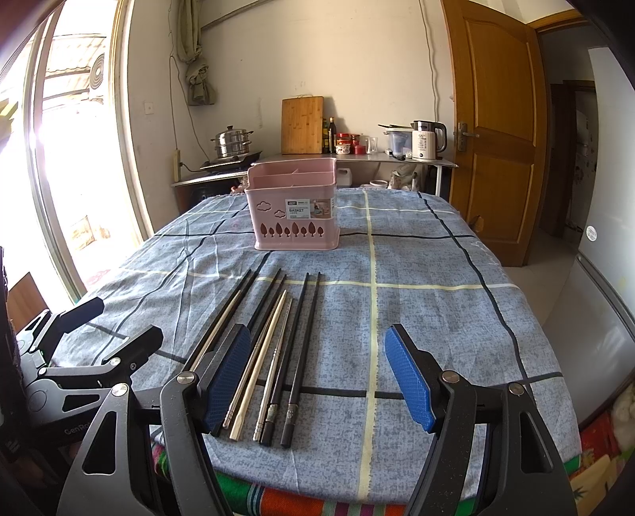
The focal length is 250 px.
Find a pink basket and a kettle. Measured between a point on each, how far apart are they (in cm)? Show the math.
Pink basket: pixel (289, 196), depth ≈ 36.8 cm
Kettle: pixel (426, 145), depth ≈ 112.3 cm
Gap in the image plane ≈ 85.1 cm
Depth gap = 112.3 - 36.8 = 75.5 cm
Distance = sqrt(gap in the image plane^2 + depth gap^2) = sqrt(85.1^2 + 75.5^2) = 113.8 cm
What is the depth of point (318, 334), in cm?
25.0
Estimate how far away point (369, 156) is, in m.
1.415
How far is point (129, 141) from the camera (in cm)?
102.2
